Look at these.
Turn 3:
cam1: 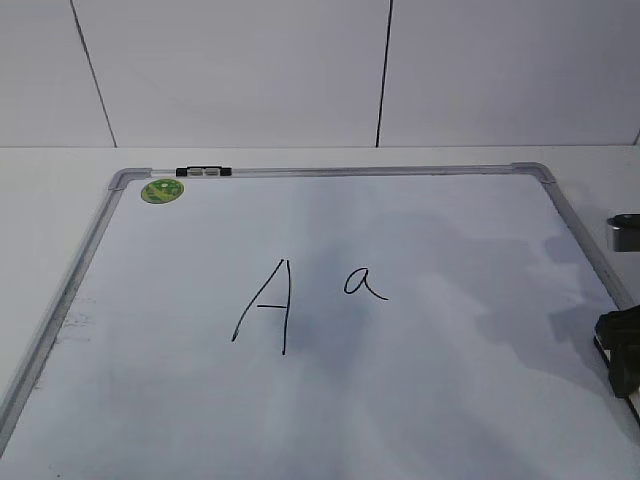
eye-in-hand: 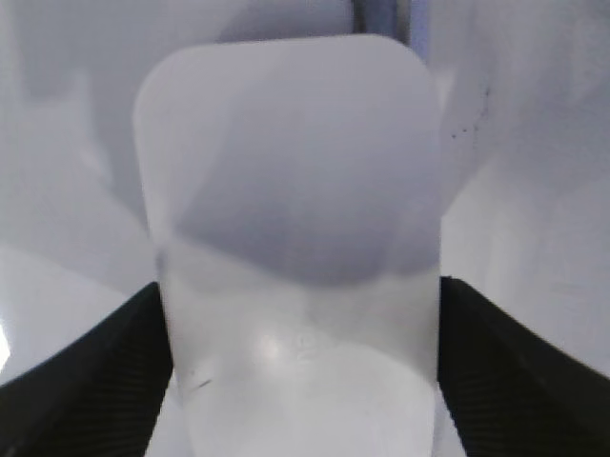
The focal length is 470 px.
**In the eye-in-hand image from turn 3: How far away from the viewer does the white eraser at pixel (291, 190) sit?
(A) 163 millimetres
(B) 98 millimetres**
(B) 98 millimetres

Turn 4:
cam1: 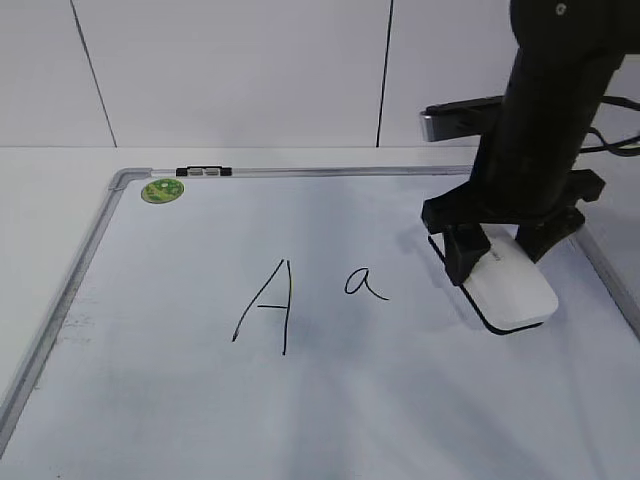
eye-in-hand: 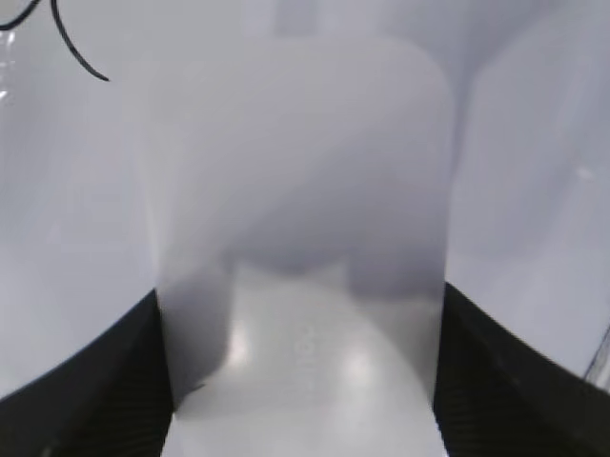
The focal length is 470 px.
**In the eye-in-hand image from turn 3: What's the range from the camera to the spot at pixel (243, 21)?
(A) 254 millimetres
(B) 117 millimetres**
(B) 117 millimetres

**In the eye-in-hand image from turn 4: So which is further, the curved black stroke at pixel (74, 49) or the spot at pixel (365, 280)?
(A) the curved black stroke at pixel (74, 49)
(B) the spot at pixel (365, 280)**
(A) the curved black stroke at pixel (74, 49)

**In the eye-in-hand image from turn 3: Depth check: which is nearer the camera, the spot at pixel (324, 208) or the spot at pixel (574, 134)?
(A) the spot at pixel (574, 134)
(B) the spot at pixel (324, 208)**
(B) the spot at pixel (324, 208)

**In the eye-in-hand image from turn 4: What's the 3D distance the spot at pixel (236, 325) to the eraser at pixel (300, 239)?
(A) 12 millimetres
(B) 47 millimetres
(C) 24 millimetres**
(C) 24 millimetres

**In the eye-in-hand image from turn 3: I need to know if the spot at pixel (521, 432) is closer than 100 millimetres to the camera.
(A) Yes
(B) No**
(A) Yes

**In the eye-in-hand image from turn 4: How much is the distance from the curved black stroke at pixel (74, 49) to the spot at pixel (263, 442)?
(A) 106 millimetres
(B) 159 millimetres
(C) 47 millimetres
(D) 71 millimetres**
(B) 159 millimetres

